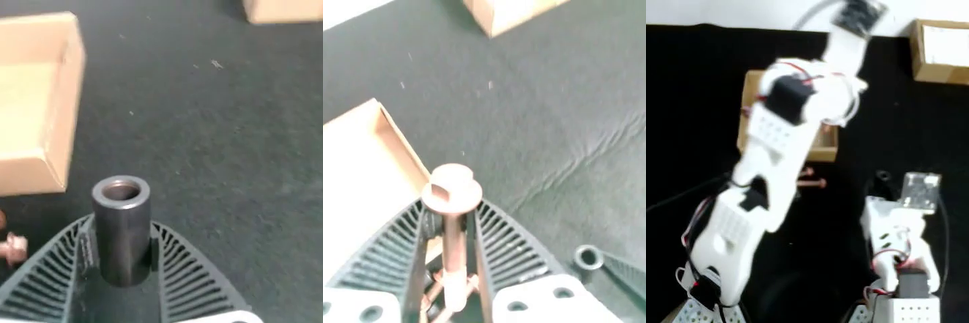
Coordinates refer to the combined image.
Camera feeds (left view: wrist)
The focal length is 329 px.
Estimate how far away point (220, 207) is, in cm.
21.2
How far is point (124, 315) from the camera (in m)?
0.18
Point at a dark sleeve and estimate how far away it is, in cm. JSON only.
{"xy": [120, 235], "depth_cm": 11.8}
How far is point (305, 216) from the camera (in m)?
0.20
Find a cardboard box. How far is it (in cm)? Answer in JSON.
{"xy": [58, 109], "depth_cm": 22.6}
